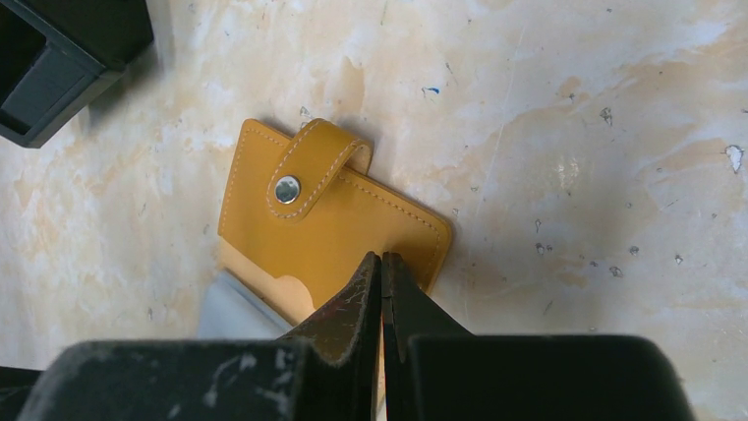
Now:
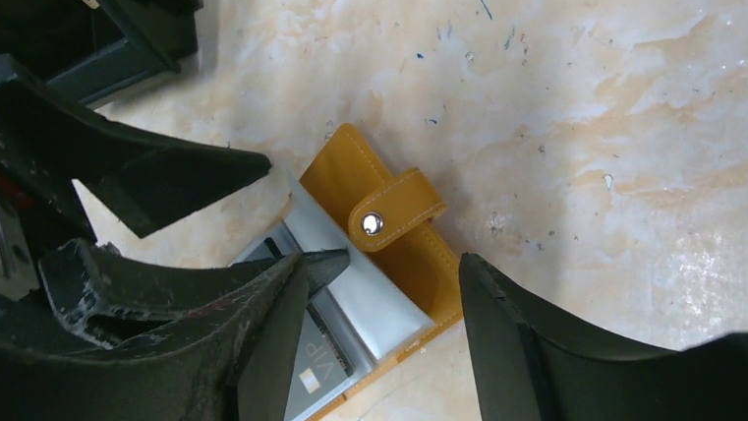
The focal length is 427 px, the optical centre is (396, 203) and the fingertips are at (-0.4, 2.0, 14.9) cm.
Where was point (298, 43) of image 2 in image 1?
[254, 8]
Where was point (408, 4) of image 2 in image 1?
out of view
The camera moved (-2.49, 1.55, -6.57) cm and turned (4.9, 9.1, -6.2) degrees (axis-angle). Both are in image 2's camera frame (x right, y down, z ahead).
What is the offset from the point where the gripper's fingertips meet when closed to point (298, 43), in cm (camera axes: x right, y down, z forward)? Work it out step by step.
Same point in image 1: (254, 8)
Lens distortion: small
Corrected for the turn = (254, 8) rotated by (-4.9, -9.1, 6.2) degrees = (202, 22)
Parallax in x = 202 − 298 = -96 px
Pixels from centre = 202 − 396 = -194 px
Depth = (focal length × move right − pixels from centre × move ahead) ÷ parallax = (427 × (-2.49) − (-194) × (-6.57)) ÷ (-96) = (-1063.23 − 1274.58) ÷ (-96) = -2337.81 ÷ (-96) = 24.4 cm
Right of the camera = (x − centre x) × depth ÷ focal length = (298 − 396) × 24.4 ÷ 427 = -5.6 cm
Down from the camera = (y − centre y) × depth ÷ focal length = (43 − 203) × 24.4 ÷ 427 = -9.1 cm
From the fingertips = (right, down, depth) − fingertips = (-5.6, -9.1, 24.4) − (-0.4, 2.0, 14.9) = (-5.2, -11.1, 9.5) cm
Would the fingertips close on that exact spot? no
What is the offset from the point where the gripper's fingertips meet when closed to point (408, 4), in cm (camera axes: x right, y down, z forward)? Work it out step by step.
Same point in image 1: out of view, so can't triangulate
Depth by eye ≈ 21.7 cm
Right of the camera = (x − centre x) × depth ÷ focal length = (408 − 396) × 21.7 ÷ 427 = 0.6 cm
Down from the camera = (y − centre y) × depth ÷ focal length = (4 − 203) × 21.7 ÷ 427 = -10.1 cm
From the fingertips = (right, down, depth) − fingertips = (0.6, -10.1, 21.7) − (-0.4, 2.0, 14.9) = (1.0, -12.1, 6.8) cm
Would the fingertips close on that exact spot? no
